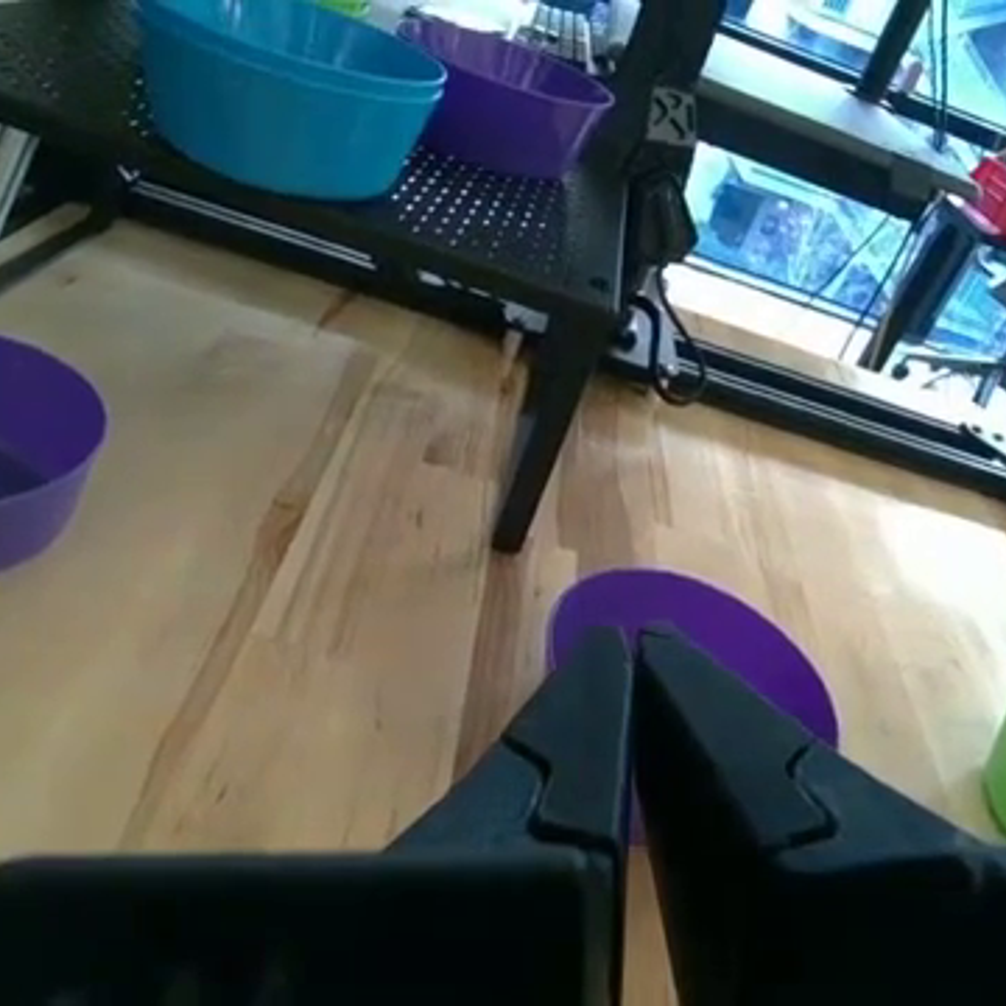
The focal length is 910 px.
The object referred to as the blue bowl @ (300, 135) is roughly 9.7 centimeters long.
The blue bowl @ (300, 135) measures 4.5 centimeters across.
